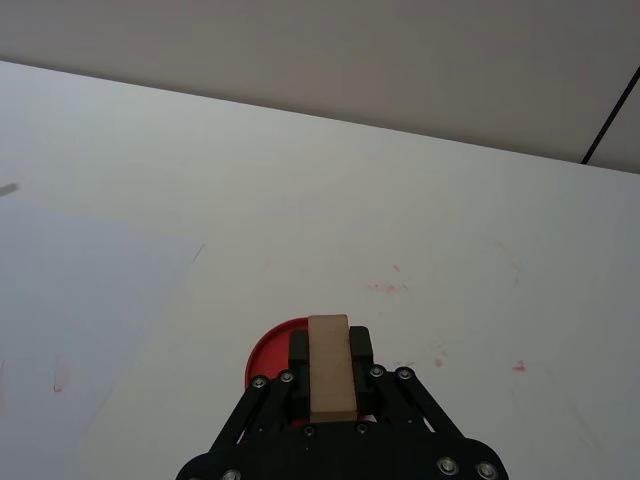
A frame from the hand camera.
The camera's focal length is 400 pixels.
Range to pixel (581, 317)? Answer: The camera sees pixel (581, 317) at a depth of 23.0 centimeters.
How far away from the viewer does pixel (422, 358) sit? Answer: From the lens, pixel (422, 358) is about 20.7 centimeters away.
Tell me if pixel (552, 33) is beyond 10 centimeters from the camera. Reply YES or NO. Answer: YES
